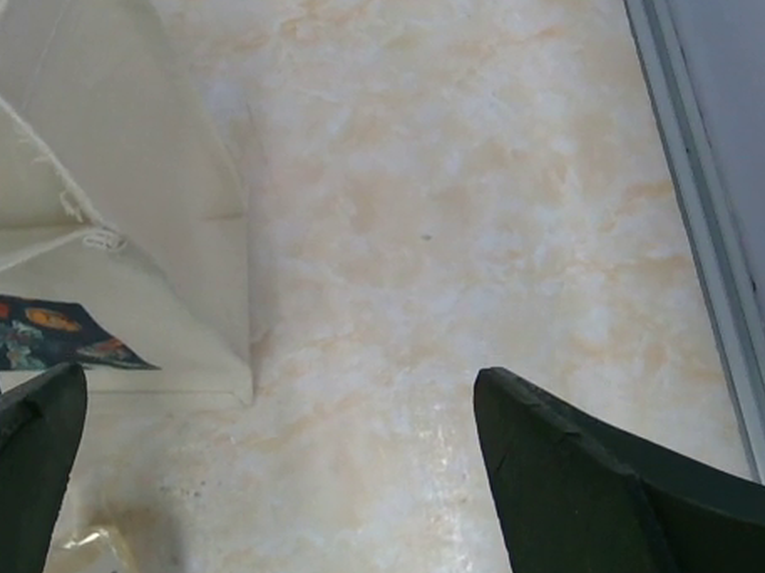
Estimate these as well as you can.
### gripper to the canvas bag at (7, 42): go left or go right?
left

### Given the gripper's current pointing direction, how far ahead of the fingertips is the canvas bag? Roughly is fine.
99 millimeters

